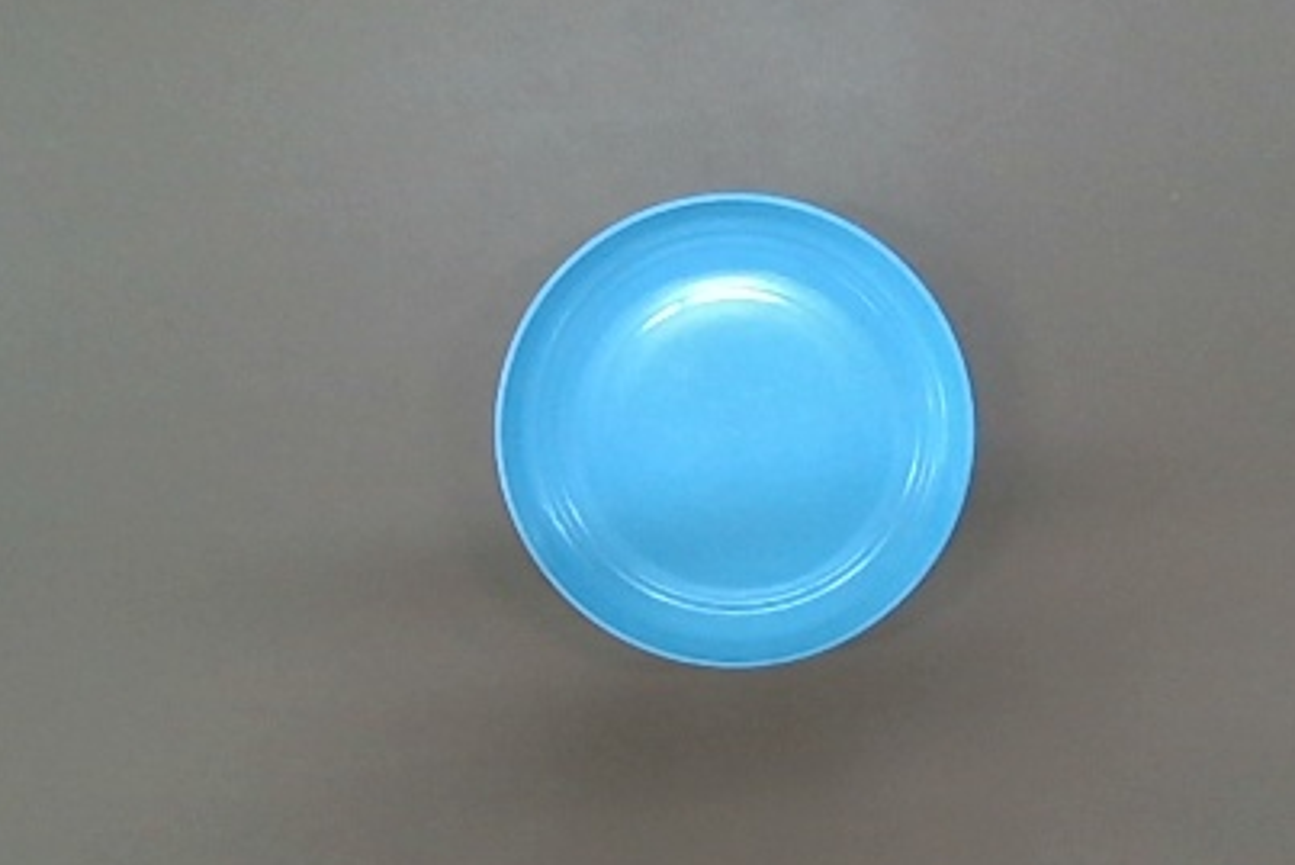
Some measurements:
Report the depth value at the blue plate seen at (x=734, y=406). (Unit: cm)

about 53.2 cm

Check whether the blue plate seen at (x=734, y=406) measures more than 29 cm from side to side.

no

